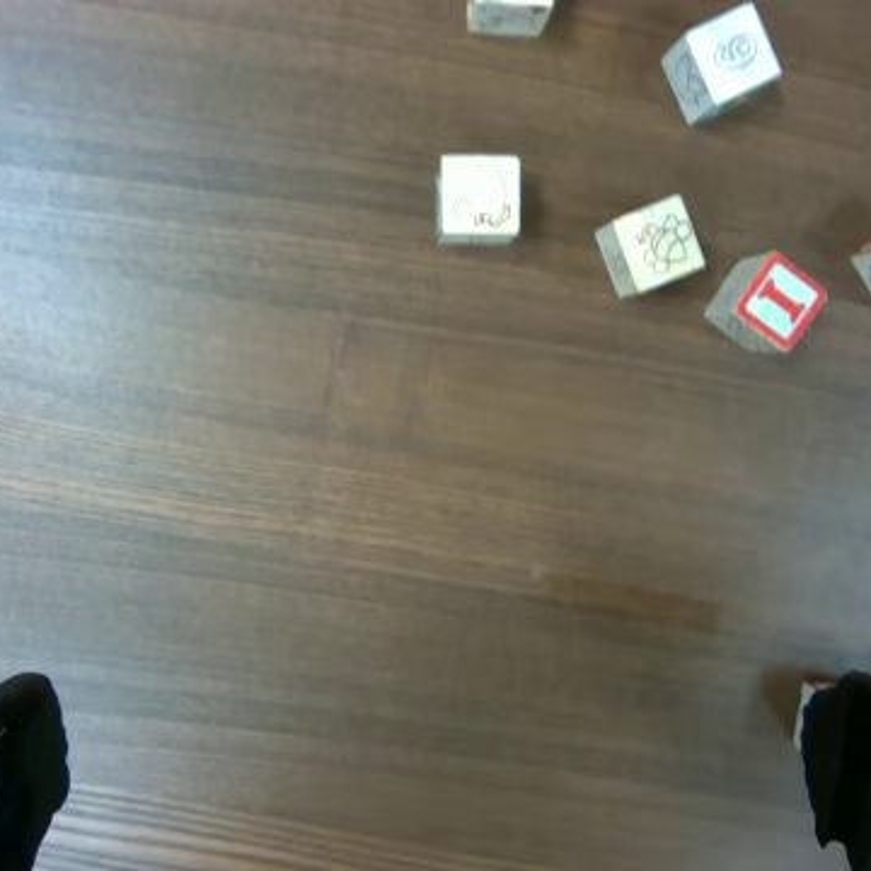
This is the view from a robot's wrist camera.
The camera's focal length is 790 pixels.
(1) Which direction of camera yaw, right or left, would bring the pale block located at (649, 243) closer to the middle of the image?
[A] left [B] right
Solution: [B]
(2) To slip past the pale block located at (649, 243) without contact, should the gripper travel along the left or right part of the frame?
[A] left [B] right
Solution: [A]
